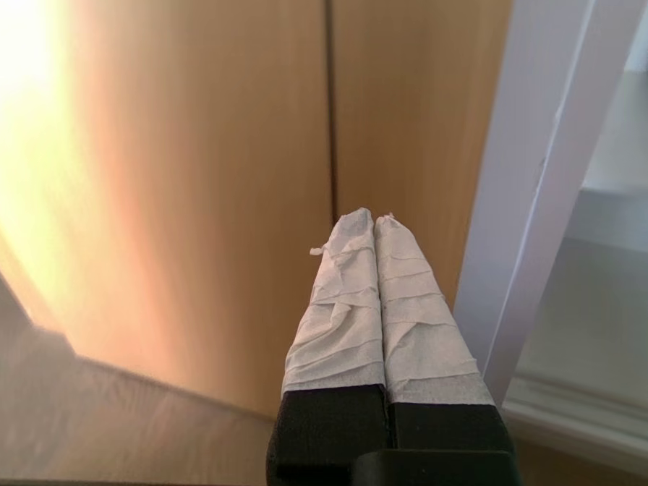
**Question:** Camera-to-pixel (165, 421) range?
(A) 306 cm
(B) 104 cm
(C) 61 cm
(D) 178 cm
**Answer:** B

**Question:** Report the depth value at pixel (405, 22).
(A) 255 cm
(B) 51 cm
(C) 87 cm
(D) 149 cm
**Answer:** B

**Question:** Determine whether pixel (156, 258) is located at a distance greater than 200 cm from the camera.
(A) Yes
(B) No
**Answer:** B

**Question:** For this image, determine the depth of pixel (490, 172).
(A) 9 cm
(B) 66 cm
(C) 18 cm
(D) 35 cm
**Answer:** B

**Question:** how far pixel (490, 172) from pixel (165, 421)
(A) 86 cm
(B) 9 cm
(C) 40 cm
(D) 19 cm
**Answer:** A

